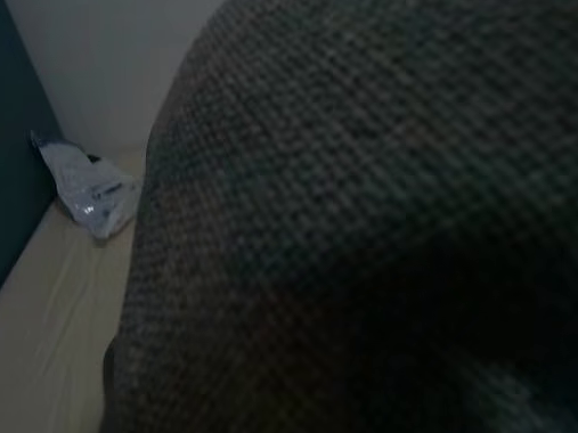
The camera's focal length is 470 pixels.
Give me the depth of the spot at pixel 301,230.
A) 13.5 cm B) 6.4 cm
B) 6.4 cm
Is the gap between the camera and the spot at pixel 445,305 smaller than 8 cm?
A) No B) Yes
B) Yes
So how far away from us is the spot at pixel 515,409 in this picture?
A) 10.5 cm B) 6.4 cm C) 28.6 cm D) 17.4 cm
B) 6.4 cm
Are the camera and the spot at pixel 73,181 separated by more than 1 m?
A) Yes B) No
B) No
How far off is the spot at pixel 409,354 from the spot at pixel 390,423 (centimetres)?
1.0 cm.
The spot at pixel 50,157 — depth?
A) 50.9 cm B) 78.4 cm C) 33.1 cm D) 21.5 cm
B) 78.4 cm
